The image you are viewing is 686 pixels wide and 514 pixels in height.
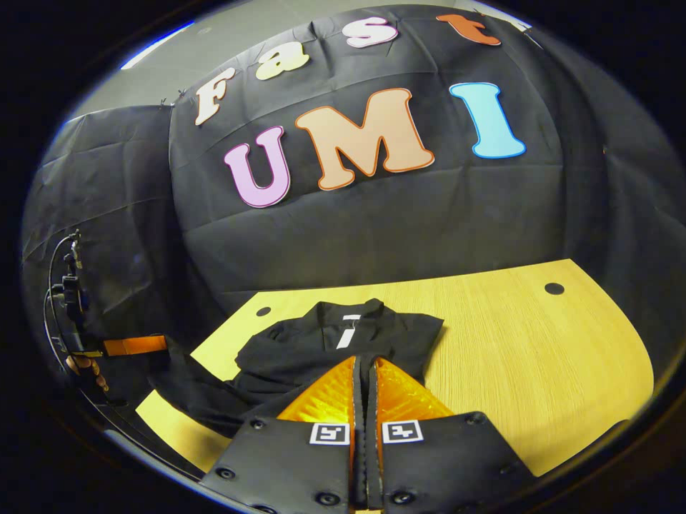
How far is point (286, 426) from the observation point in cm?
6.1

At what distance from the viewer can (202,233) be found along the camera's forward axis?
0.988 m

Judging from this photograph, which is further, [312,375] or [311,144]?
[311,144]

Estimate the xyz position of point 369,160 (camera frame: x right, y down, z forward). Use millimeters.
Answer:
(73, -331, 649)

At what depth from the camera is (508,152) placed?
0.491m

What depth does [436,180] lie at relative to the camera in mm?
609

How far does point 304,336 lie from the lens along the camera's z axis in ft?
1.798

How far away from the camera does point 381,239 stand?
28.81 inches

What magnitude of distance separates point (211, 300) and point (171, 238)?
0.455 m

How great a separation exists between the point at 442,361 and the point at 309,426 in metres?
0.376

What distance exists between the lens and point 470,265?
0.659 m

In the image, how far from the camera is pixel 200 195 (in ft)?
2.993

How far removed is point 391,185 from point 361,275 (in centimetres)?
35.1

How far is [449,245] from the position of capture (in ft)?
2.177

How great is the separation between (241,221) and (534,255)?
1.072 metres

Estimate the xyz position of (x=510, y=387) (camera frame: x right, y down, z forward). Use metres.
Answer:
(0.256, 0.221, 0.236)

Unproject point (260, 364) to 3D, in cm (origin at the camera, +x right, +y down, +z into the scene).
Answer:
(-19.3, 27.0, 45.9)

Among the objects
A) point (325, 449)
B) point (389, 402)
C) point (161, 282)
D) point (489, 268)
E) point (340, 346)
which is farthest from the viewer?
point (161, 282)

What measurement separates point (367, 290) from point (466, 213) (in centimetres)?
40.2

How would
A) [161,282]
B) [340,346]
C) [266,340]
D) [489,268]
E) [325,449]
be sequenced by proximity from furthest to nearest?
[161,282]
[489,268]
[266,340]
[340,346]
[325,449]

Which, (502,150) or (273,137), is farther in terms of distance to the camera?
(273,137)

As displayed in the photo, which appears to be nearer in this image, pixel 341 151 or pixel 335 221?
pixel 341 151

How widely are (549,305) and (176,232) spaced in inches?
58.79
